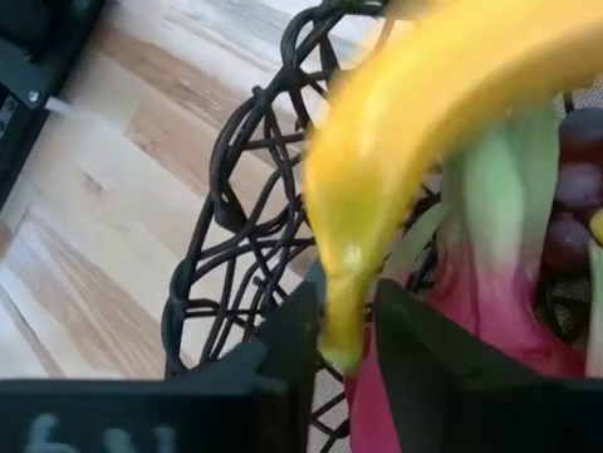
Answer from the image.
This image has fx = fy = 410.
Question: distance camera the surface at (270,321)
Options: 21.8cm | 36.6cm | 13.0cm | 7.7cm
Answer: 7.7cm

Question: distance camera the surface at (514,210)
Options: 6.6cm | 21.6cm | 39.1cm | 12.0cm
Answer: 12.0cm

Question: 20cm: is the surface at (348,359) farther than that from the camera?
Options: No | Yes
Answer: No

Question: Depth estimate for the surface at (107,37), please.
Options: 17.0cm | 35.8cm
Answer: 35.8cm

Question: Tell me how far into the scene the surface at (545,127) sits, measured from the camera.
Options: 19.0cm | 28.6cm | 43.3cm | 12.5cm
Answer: 12.5cm

